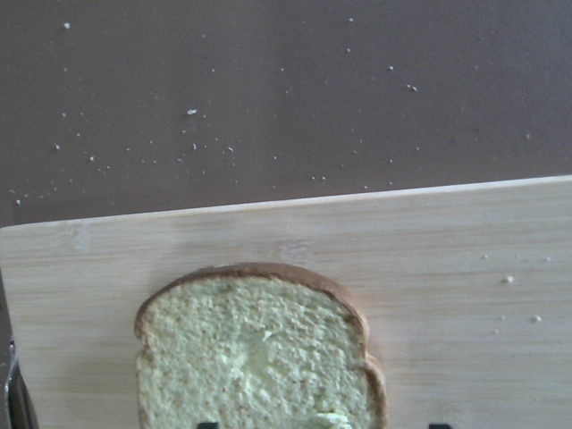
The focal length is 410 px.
> Depth-wise, which is further back, the spot at pixel 52,383 or the spot at pixel 476,336?
The spot at pixel 52,383 is further away.
> How far from the spot at pixel 57,17 is the spot at pixel 52,383? Answer in centimeters.
My estimate is 19.5 cm.
> Quick one: depth of the spot at pixel 119,283? Answer in centimeters.
The camera is 20.8 cm from the spot at pixel 119,283.
> the depth at the spot at pixel 415,73? Answer in centimeters.
Depth: 18.2 cm.
